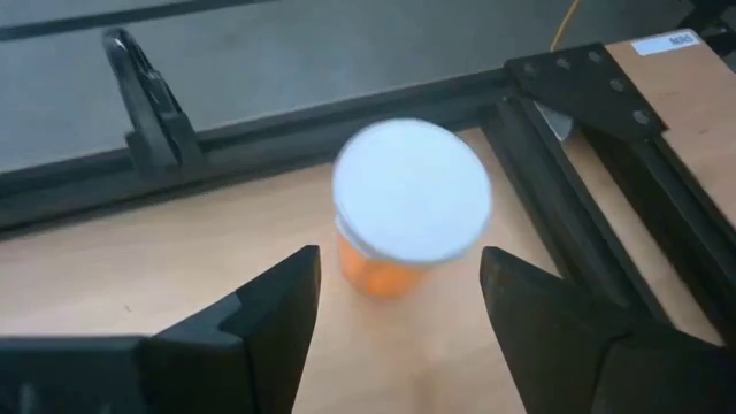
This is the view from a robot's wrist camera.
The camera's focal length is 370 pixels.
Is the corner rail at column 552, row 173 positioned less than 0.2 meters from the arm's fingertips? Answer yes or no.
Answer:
Yes.
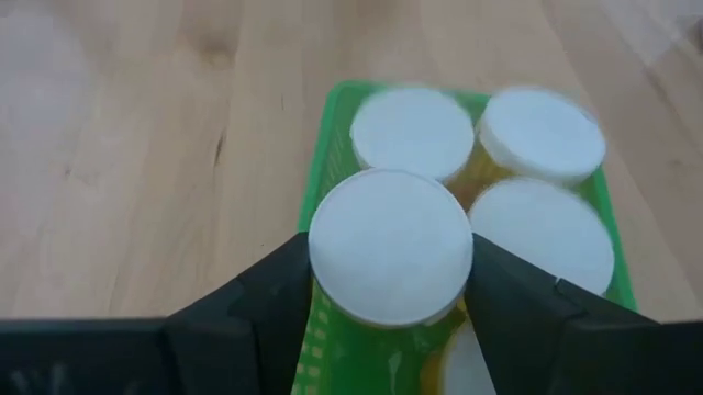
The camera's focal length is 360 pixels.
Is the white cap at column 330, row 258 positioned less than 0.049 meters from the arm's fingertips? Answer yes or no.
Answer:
Yes.
